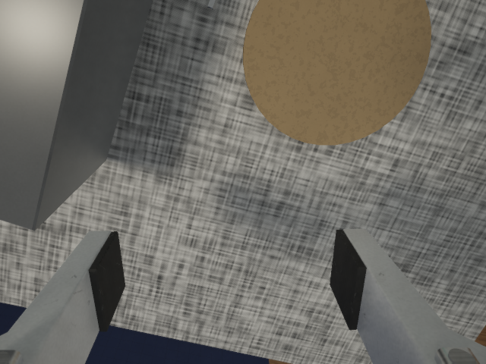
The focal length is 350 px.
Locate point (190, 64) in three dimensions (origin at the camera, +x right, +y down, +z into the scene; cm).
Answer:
(-2.8, -6.2, 18.6)

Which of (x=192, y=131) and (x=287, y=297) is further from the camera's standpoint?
(x=287, y=297)

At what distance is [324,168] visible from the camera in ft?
0.695

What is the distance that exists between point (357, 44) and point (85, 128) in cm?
13.9

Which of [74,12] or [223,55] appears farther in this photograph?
[223,55]

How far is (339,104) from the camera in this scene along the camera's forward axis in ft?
0.638

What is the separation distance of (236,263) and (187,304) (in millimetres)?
47

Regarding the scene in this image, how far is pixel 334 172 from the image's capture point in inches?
8.39

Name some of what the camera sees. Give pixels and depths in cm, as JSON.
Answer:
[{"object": "coaster", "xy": [335, 64], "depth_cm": 18.7}]

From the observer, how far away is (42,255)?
222 mm

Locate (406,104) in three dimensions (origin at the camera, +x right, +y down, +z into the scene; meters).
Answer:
(0.090, -0.043, 0.201)

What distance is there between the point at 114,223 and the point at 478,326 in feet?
0.861

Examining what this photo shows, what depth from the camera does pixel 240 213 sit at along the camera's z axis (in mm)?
219

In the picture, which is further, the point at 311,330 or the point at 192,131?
the point at 311,330

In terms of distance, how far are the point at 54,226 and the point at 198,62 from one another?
0.134 metres

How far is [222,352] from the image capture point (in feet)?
2.220

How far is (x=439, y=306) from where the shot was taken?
0.253 metres

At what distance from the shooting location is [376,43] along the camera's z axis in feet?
0.605
